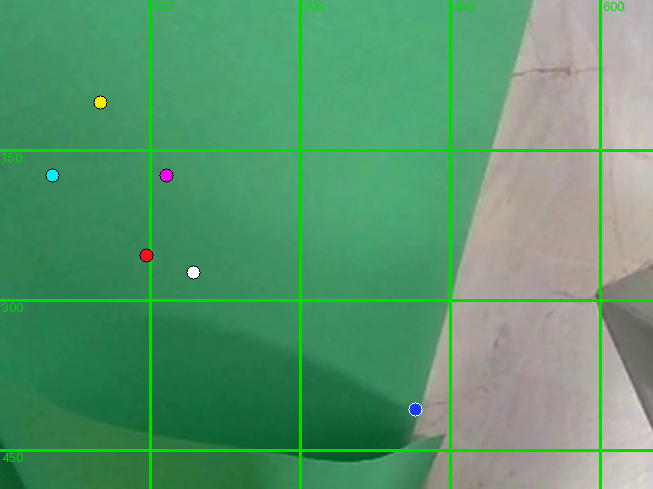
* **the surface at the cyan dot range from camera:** 87 mm.
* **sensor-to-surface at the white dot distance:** 103 mm.
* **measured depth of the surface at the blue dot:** 143 mm.
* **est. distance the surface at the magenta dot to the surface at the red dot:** 10 mm.
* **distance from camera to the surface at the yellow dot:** 89 mm.
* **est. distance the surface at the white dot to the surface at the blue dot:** 58 mm.
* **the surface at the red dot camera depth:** 97 mm.
